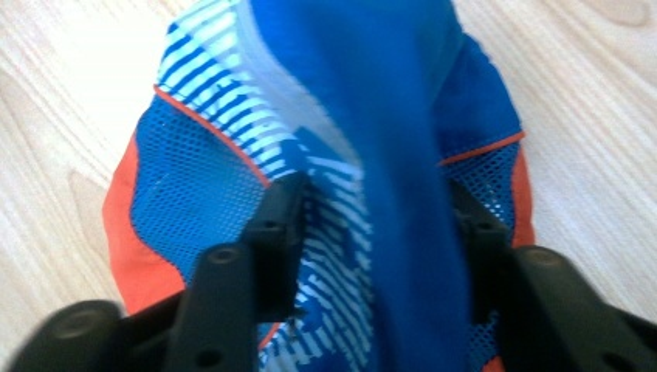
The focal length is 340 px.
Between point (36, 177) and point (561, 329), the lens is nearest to point (561, 329).
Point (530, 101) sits thirteen centimetres from the camera.
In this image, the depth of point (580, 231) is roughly thirteen centimetres.
